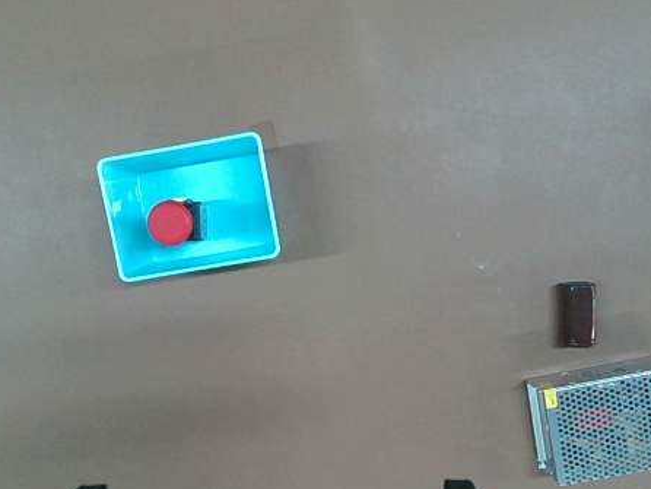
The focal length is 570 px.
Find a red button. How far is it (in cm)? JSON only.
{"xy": [170, 218], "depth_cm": 47.8}
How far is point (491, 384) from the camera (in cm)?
56.8
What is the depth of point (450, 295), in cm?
55.8
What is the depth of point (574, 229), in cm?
54.7
